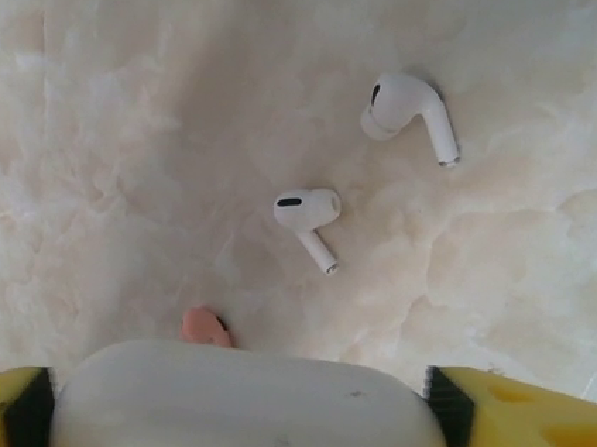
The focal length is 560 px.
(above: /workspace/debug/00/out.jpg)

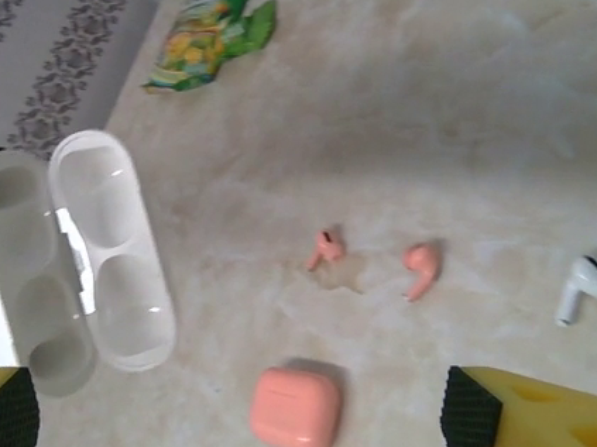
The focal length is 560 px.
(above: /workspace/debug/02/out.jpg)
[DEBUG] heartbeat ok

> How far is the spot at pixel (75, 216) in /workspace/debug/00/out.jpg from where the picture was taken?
~28.4 centimeters
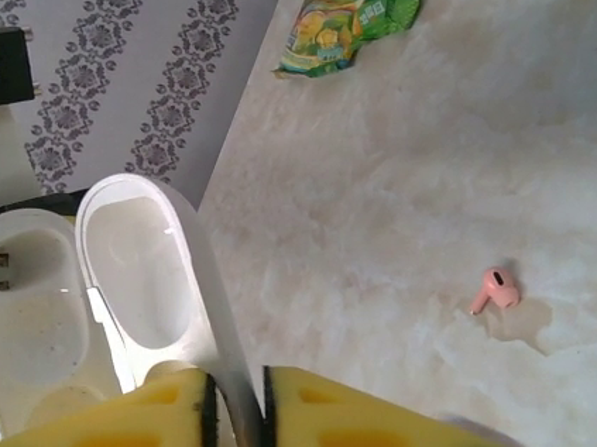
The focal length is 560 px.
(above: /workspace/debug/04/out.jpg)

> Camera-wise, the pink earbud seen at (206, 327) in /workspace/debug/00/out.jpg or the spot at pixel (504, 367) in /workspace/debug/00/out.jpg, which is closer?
The spot at pixel (504, 367) in /workspace/debug/00/out.jpg
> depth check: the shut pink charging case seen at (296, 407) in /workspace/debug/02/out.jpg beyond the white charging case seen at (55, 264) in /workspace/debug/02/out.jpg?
Yes
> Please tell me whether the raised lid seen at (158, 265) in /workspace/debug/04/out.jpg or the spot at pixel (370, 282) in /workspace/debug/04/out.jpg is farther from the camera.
The spot at pixel (370, 282) in /workspace/debug/04/out.jpg
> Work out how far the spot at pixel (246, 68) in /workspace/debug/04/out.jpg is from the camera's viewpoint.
~82.2 centimeters
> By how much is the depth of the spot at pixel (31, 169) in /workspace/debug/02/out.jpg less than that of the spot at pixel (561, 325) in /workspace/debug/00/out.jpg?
4.6 centimeters
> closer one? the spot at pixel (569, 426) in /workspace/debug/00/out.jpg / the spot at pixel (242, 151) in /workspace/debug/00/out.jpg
The spot at pixel (569, 426) in /workspace/debug/00/out.jpg
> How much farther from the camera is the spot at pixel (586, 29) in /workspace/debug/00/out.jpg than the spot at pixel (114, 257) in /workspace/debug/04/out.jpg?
4.7 centimeters
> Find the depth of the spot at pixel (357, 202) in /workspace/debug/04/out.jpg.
~46.4 centimeters
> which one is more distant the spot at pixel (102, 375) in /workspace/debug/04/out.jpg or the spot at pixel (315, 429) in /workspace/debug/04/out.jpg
The spot at pixel (102, 375) in /workspace/debug/04/out.jpg
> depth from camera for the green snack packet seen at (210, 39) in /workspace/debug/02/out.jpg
~59.3 centimeters
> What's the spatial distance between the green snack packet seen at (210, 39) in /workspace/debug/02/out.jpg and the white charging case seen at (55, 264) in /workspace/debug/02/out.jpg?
~51.5 centimeters
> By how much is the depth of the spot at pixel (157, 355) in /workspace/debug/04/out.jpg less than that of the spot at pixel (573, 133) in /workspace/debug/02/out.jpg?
20.4 centimeters
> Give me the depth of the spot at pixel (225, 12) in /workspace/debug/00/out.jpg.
~19.3 centimeters
